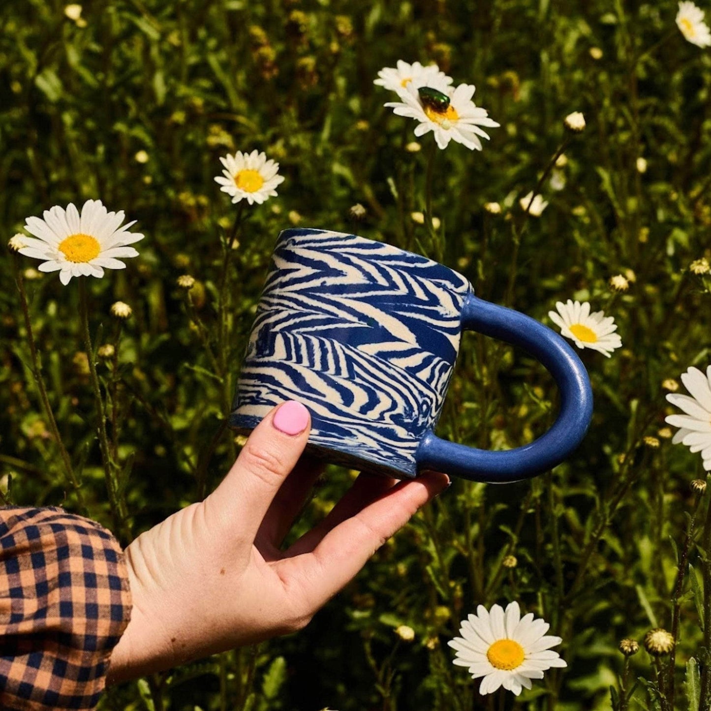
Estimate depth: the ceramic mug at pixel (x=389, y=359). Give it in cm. 55.1
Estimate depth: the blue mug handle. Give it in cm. 55.6
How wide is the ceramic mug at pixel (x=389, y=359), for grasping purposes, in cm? 8.3
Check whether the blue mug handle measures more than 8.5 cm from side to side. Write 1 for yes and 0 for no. 0
